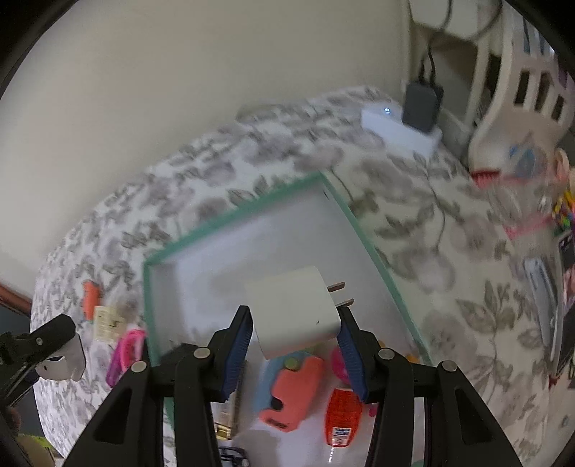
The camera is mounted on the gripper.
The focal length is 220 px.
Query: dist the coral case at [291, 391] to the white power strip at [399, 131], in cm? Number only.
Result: 32.1
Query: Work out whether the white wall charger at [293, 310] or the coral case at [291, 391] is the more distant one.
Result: coral case
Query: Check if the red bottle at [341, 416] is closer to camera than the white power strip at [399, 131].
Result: yes
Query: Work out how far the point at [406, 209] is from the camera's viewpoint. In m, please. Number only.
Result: 0.213
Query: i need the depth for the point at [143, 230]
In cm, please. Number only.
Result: 28.8
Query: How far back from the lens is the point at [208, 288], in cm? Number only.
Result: 22.1
